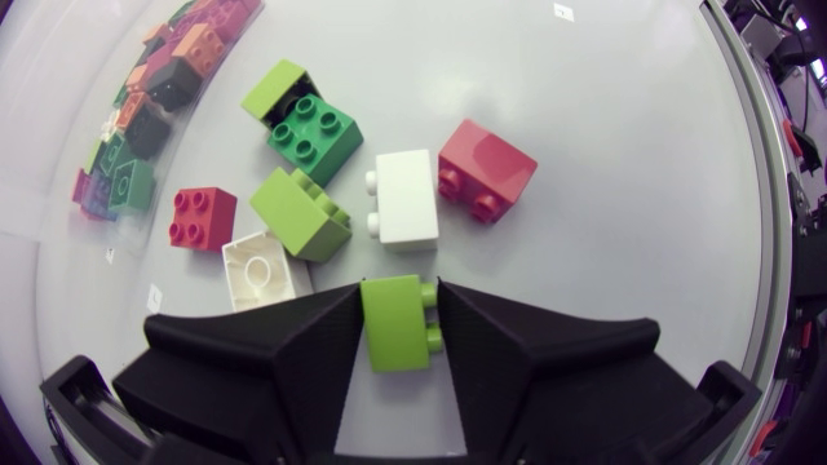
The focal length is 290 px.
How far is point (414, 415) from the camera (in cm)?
10.6
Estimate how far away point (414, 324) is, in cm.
8.6
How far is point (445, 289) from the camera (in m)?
0.094
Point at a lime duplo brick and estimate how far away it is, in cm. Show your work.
Location: (397, 339)
Edges: (364, 328), (426, 320)
Size in the image = sqrt((426 - 364)^2 + (328 - 320)^2) = 63 px
True size ≈ 2.0 cm
Depth = focal length * true size / size in the image = 290 * 2.0 / 63 = 9.2 cm
